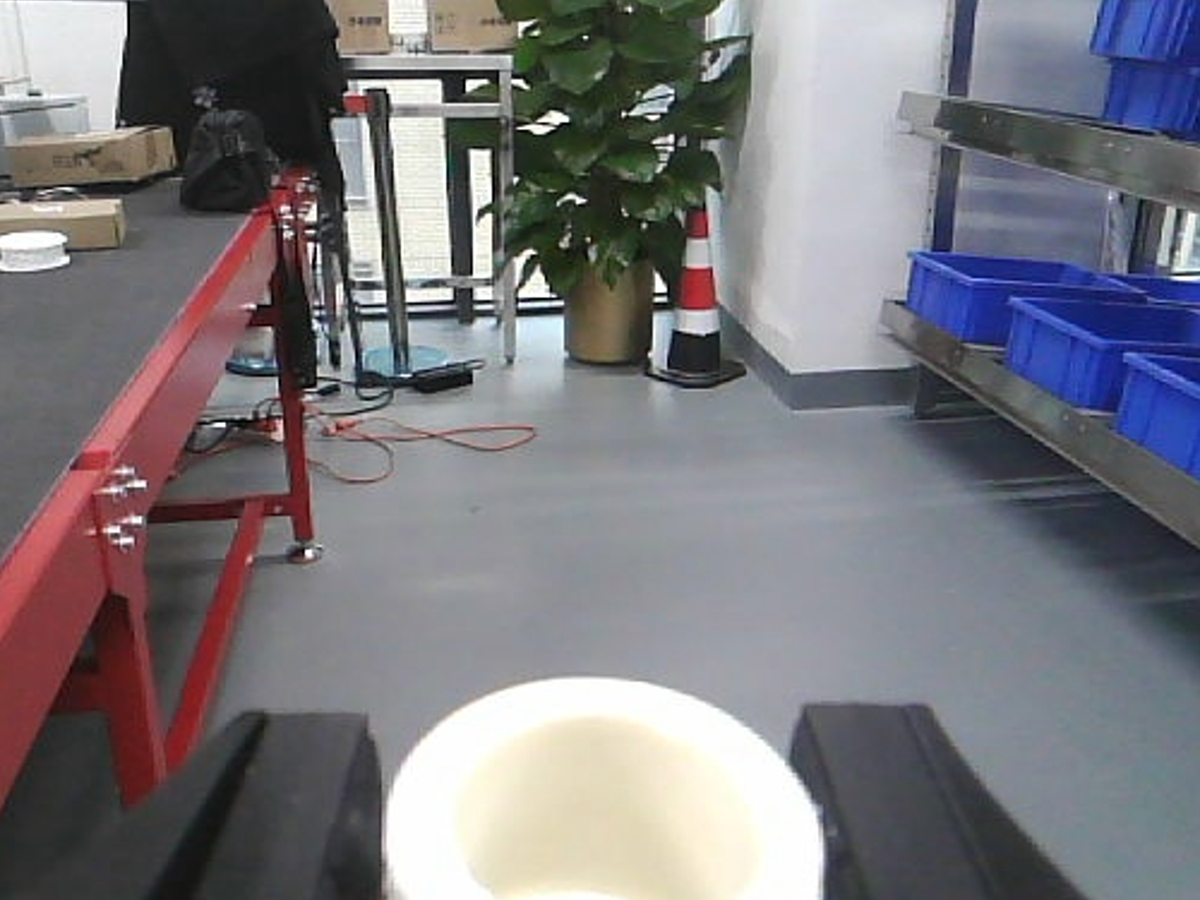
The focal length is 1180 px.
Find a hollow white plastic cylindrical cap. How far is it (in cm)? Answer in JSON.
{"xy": [603, 843], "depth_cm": 10.7}
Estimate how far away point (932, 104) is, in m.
2.821
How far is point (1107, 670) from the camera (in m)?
2.071
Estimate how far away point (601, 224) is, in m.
3.314
